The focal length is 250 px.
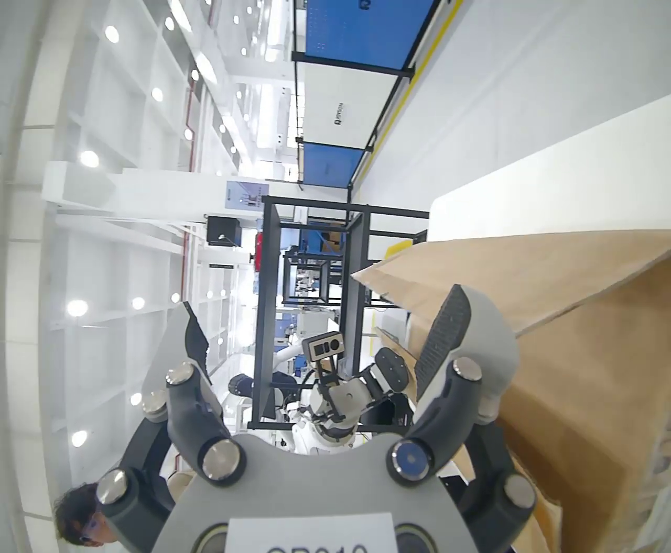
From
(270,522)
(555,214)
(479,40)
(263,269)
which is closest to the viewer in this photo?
(270,522)

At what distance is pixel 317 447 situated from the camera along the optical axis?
1.278 feet

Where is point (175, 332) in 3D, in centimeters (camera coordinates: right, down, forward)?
(-5.5, 2.1, 9.2)

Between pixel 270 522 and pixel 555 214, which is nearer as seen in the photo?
pixel 270 522

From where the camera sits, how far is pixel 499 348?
7.4 cm

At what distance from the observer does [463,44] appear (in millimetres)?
1533

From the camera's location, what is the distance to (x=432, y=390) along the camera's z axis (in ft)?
0.241

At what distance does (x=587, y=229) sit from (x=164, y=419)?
43.4 cm

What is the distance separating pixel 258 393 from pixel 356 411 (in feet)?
1.900

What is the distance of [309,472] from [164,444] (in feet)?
0.148

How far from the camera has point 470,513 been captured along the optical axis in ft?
0.210

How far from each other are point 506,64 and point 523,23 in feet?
0.593

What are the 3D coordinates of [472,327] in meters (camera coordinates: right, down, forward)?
(0.044, 0.016, 0.075)

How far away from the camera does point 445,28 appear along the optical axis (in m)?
1.716

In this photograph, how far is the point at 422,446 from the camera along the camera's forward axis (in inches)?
2.36

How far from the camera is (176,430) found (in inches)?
2.55

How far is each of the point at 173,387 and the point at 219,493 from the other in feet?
0.098

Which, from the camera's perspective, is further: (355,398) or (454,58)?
(454,58)

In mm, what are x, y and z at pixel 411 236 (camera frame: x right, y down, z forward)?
(427, -198, 1282)

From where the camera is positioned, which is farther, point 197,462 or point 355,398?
point 355,398

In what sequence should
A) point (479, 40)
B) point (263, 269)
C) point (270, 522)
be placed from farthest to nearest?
point (479, 40) > point (263, 269) > point (270, 522)

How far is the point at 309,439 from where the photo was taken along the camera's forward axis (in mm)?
398

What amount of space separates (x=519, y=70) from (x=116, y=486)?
68.65 inches
